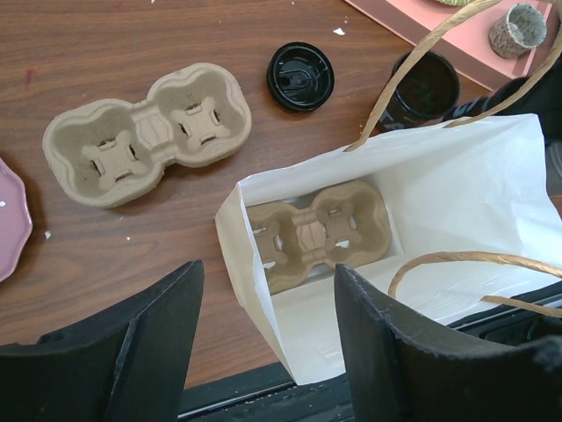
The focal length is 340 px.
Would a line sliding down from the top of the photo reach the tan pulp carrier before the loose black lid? No.
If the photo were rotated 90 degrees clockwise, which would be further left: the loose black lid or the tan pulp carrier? The tan pulp carrier.
